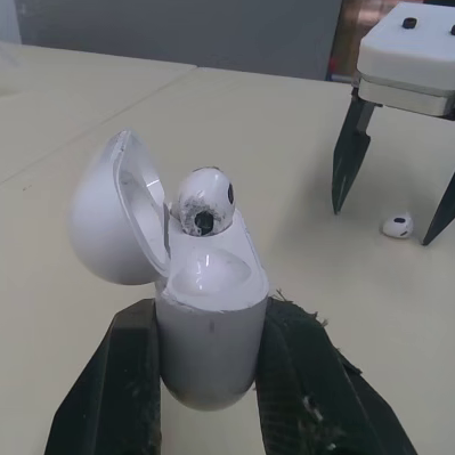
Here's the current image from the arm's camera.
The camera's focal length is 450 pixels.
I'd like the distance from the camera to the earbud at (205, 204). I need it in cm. I'd say 8.3 cm.
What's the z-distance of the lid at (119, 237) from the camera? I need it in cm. It's roughly 7.4 cm from the lens.
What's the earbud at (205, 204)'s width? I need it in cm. About 1.1 cm across.
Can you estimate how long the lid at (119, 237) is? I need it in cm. Maybe 2.8 cm.
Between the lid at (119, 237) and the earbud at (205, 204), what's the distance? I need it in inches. Best guess: 0.7 in.
